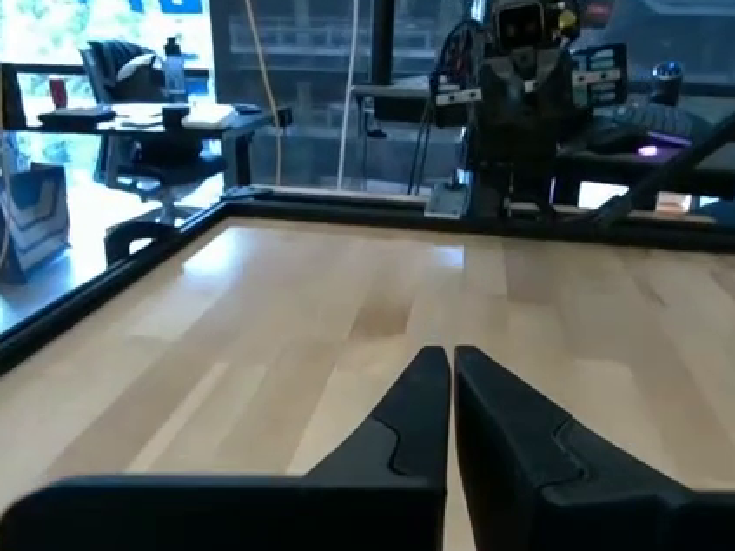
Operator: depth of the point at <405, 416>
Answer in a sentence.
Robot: I'd say 7.5cm.
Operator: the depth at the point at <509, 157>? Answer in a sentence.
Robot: I'd say 70.9cm.
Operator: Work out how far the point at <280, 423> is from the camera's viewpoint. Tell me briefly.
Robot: 37.2cm.
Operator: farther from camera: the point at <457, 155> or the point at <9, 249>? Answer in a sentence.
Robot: The point at <9, 249> is further away.
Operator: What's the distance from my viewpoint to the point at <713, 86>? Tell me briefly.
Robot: 286.7cm.
